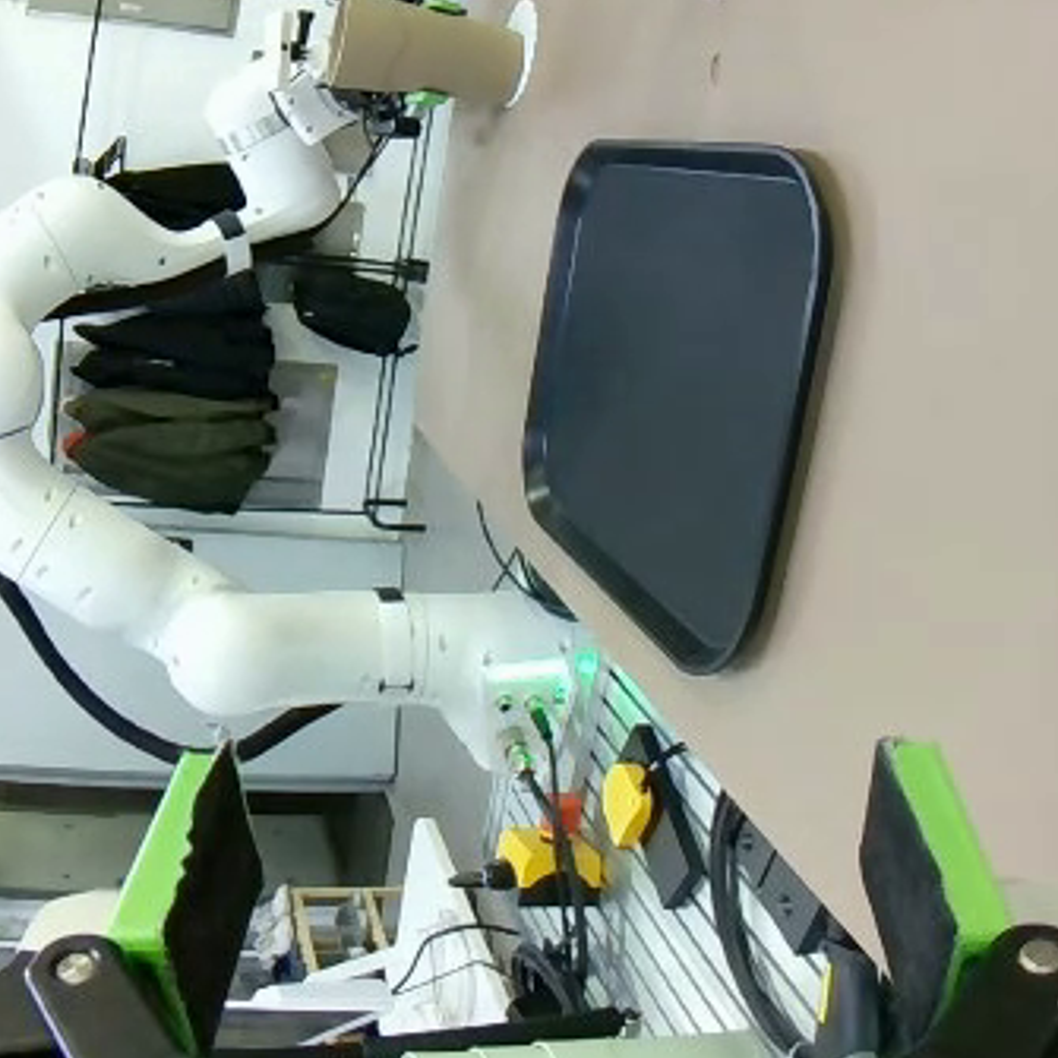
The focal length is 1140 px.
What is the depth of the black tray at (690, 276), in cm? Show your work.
Real span ≈ 26.5 cm
Opposite edges: (633, 616), (711, 146)
Apparent span = √((711 - 633)² + (616 - 146)²) = 476 px
Distance = focal length · real span / apparent span = 1140 · 26.5 / 476 = 63.5 cm
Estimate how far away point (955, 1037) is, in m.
0.082
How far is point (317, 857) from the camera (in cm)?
546.5
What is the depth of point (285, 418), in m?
4.481
